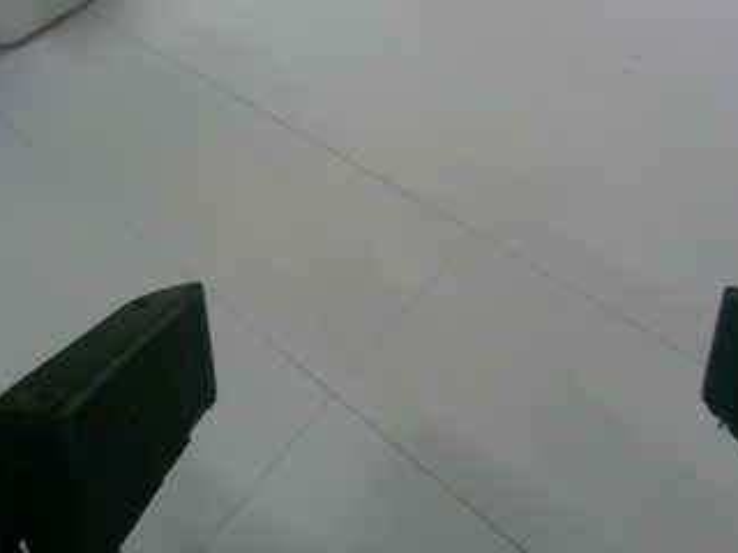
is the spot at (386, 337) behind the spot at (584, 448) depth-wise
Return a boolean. True
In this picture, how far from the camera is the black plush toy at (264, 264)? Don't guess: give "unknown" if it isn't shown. unknown
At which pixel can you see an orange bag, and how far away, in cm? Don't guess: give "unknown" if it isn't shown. unknown
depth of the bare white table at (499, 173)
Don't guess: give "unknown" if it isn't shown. I'd estimate 23.5cm.
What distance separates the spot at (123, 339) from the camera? Depth: 7.3cm.
